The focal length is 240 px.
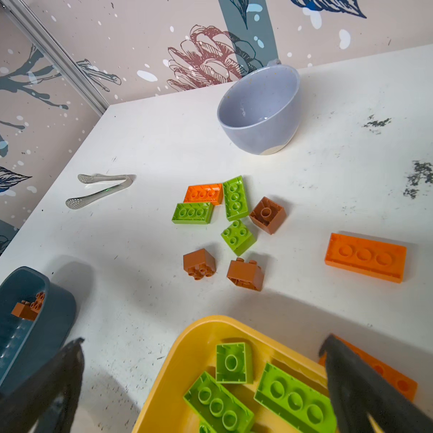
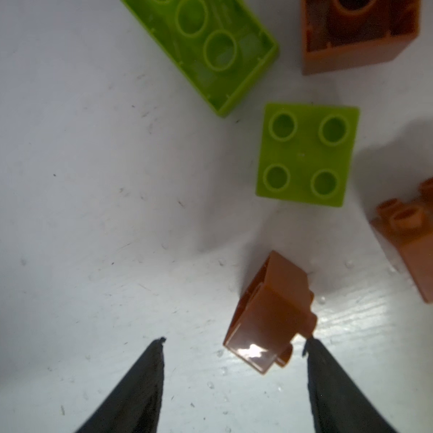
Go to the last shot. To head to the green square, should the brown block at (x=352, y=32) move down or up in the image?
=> down
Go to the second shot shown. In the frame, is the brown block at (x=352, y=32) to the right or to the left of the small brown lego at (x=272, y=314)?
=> right
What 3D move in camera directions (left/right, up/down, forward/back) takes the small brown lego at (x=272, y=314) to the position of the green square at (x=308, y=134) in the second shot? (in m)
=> right: 0.012m, up: 0.060m and back: 0.005m
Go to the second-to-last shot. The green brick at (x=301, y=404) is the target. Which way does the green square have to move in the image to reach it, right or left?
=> right
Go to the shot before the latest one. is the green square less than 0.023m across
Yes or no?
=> no
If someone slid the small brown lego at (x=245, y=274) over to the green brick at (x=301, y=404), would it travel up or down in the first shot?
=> down
